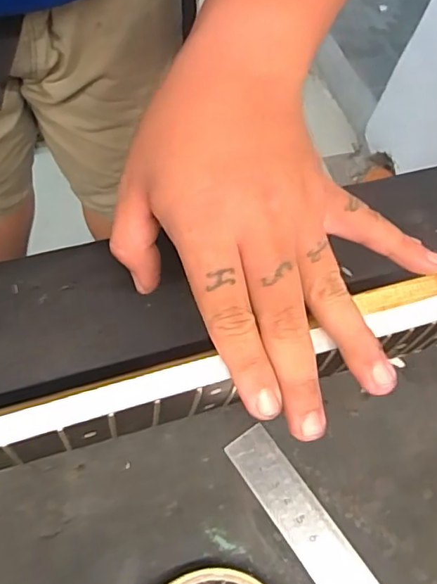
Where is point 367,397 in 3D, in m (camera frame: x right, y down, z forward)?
(0.085, 0.060, 0.316)

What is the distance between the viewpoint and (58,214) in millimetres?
1260

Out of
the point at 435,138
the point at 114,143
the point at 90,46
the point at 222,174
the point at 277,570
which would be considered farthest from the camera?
the point at 435,138

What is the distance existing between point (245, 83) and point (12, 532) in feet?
0.823

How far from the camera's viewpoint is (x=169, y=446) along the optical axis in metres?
0.290

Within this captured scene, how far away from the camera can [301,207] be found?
246 millimetres

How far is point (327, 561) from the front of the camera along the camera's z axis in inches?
10.74

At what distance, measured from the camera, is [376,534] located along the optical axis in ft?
0.929

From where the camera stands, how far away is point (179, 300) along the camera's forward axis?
12.76 inches

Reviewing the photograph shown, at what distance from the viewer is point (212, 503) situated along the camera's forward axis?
27.9 cm

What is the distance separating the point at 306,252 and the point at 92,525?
17.5cm

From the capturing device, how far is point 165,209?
238mm

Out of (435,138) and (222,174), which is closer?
(222,174)

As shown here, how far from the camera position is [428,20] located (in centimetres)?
103.3

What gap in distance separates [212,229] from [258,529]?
15.6 centimetres

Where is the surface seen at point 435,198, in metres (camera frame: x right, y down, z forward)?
(0.160, -0.071, 0.395)

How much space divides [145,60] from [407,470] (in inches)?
16.84

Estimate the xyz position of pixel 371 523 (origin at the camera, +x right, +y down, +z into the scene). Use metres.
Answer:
(0.078, 0.118, 0.285)

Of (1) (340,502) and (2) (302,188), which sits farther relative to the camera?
(1) (340,502)

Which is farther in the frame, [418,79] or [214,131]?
[418,79]

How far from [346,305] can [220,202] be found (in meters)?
0.077

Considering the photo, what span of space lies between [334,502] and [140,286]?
0.153 m

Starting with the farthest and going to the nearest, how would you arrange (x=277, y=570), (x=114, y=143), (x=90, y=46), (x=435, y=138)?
1. (x=435, y=138)
2. (x=114, y=143)
3. (x=90, y=46)
4. (x=277, y=570)
